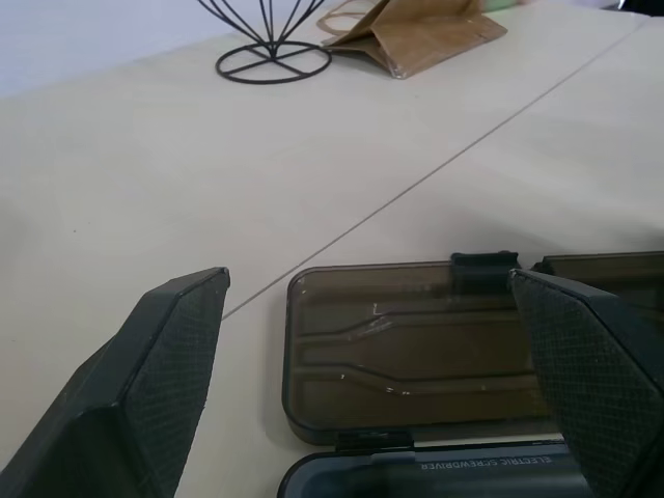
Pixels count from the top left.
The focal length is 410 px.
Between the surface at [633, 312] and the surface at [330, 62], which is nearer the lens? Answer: surface at [633, 312]
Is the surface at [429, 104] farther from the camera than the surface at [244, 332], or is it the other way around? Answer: surface at [429, 104]
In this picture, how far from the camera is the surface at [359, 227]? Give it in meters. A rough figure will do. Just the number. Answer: 0.24
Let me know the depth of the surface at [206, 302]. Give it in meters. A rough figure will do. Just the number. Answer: 0.09
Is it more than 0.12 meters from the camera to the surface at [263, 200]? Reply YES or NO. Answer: YES
